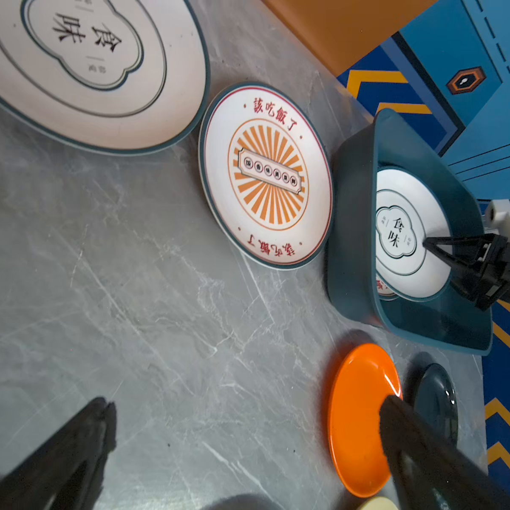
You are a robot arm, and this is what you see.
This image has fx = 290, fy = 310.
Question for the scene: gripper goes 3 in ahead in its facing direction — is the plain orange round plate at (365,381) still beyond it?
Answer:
Yep.
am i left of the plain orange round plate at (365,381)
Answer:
Yep.
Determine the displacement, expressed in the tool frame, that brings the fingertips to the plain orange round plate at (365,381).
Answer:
Right: 5.9 in, down: 8.1 in, forward: 7.2 in.
